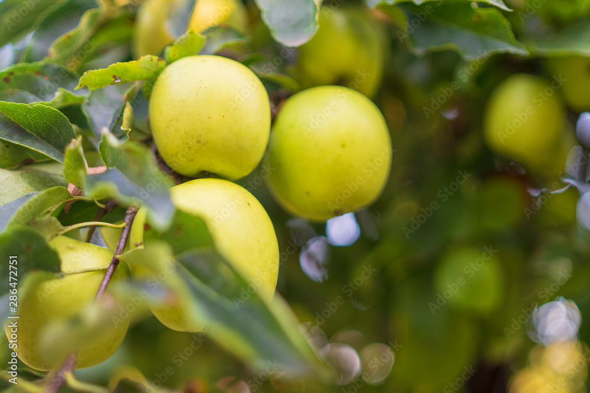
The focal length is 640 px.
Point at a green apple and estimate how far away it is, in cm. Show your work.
Pixel: (228, 236)
Edges: (171, 328), (246, 191)
Span in the image = sqrt((246 - 171)**2 + (328 - 191)**2) = 156 px
True span ~ 7.2 cm
Depth = focal length * true span / span in the image = 640 * 7.2 / 156 = 29.5 cm
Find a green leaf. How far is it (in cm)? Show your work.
Pixel: (233, 310)
Edges: (146, 245), (320, 374)
Span in the image = sqrt((320 - 146)**2 + (374 - 245)**2) = 217 px
True span ~ 7.7 cm
Depth = focal length * true span / span in the image = 640 * 7.7 / 217 = 22.7 cm
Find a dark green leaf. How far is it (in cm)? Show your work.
Pixel: (123, 72)
Edges: (78, 85), (165, 63)
Span in the image = sqrt((165 - 78)**2 + (85 - 63)**2) = 90 px
True span ~ 4.7 cm
Depth = focal length * true span / span in the image = 640 * 4.7 / 90 = 33.4 cm
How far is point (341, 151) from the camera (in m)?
0.369
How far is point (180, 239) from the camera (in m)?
0.264
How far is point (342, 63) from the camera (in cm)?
43.8
